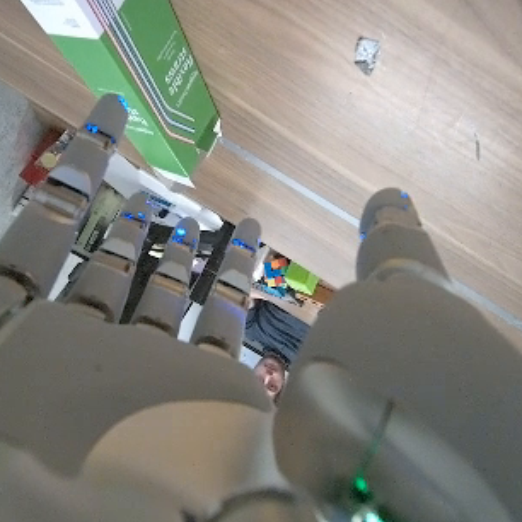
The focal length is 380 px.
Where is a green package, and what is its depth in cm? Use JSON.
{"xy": [115, 24], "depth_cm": 26.4}
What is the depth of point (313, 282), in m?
0.828
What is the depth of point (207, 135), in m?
0.392
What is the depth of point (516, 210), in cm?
31.4
